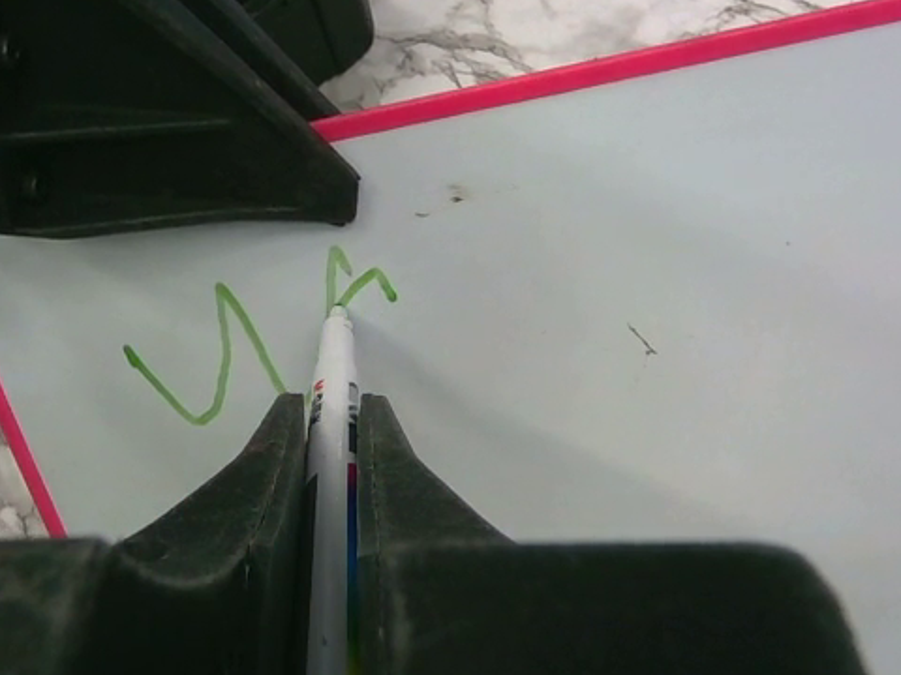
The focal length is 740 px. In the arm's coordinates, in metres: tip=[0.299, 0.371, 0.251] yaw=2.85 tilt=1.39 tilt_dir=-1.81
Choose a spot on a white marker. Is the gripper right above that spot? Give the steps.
White marker: at (329, 454)
Spot straight below the gripper: (339, 414)
Gap right in the image ~ 0.003 m
Gap up in the image ~ -0.015 m
Image right, in the arm's axes = (cos(yaw), sin(yaw)) = (cos(2.85), sin(2.85)) = (-0.958, 0.287)
Image up, in the arm's axes = (-sin(yaw), cos(yaw)) = (-0.287, -0.958)
Move = gap right * image right + gap up * image up = 0.003 * (-0.958, 0.287) + (-0.015) * (-0.287, -0.958) = (0.001, 0.015) m
Goal = tip + move = (0.299, 0.371) + (0.001, 0.015) = (0.300, 0.386) m
Length of the move = sqrt(0.001**2 + 0.015**2) = 0.015 m
Lined up (within 0.02 m)? 0.015 < 0.02, so yes
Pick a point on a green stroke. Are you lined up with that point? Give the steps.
Green stroke: at (336, 261)
Spot straight below the gripper: (339, 414)
Gap right in the image ~ -0.005 m
Gap up in the image ~ 0.048 m
Image right, in the arm's axes = (cos(yaw), sin(yaw)) = (cos(2.85), sin(2.85)) = (-0.958, 0.287)
Image up, in the arm's axes = (-sin(yaw), cos(yaw)) = (-0.287, -0.958)
Move = gap right * image right + gap up * image up = -0.005 * (-0.958, 0.287) + 0.048 * (-0.287, -0.958) = (-0.009, -0.047) m
Goal = tip + move = (0.299, 0.371) + (-0.009, -0.047) = (0.290, 0.324) m
Length of the move = sqrt((-0.009)**2 + (-0.047)**2) = 0.048 m
Lined up (within 0.02 m)? 0.048 >= 0.02, so no
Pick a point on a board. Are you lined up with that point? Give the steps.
Board: at (674, 265)
Spot straight below the gripper: (339, 414)
Gap right in the image ~ 0.075 m
Gap up in the image ~ 0.041 m
Image right, in the arm's axes = (cos(yaw), sin(yaw)) = (cos(2.85), sin(2.85)) = (-0.958, 0.287)
Image up, in the arm's axes = (-sin(yaw), cos(yaw)) = (-0.287, -0.958)
Move = gap right * image right + gap up * image up = 0.075 * (-0.958, 0.287) + 0.041 * (-0.287, -0.958) = (-0.084, -0.018) m
Goal = tip + move = (0.299, 0.371) + (-0.084, -0.018) = (0.215, 0.353) m
Length of the move = sqrt((-0.084)**2 + (-0.018)**2) = 0.086 m
Lined up (within 0.02 m)? 0.086 >= 0.02, so no
